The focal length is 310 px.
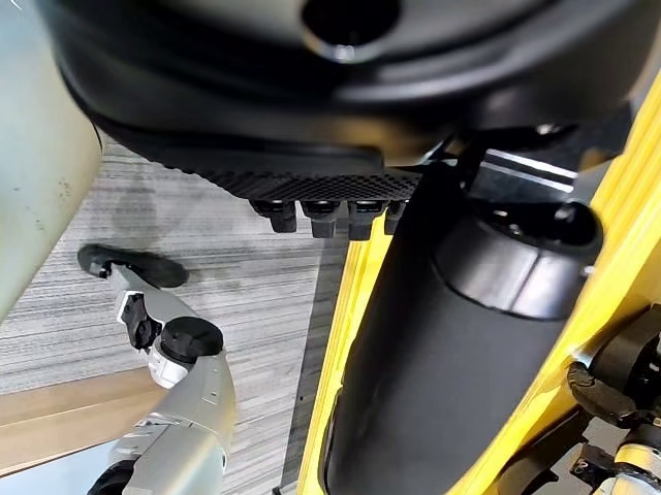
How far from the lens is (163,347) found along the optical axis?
391mm

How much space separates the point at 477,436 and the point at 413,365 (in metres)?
0.021

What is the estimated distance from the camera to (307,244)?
785 millimetres

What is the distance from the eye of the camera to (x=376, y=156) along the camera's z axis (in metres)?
0.055

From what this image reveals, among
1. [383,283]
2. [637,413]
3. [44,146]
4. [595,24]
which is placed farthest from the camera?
[637,413]

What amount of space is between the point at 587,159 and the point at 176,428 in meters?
0.355

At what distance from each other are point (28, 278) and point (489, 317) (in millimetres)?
196

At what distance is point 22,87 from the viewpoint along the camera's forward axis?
116 millimetres

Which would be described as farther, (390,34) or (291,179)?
(291,179)

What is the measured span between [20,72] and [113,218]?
547 mm

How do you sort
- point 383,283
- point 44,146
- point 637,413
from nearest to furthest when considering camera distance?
point 383,283 < point 44,146 < point 637,413

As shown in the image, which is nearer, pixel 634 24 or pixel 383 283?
pixel 634 24

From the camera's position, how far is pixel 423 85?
0.135ft

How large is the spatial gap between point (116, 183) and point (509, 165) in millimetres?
674

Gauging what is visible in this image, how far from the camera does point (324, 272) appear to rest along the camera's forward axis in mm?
849

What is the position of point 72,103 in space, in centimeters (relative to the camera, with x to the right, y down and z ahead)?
(-12.2, -7.1, 13.6)

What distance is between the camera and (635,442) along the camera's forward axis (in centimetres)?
31.7

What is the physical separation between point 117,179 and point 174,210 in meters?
0.101

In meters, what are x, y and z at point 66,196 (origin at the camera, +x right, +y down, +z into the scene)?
(-0.132, -0.032, 0.146)

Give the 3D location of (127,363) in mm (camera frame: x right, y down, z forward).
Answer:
(-502, 228, 714)

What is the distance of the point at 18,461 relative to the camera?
1.745 feet

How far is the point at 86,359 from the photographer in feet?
2.163

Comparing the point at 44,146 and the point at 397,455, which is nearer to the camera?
the point at 397,455
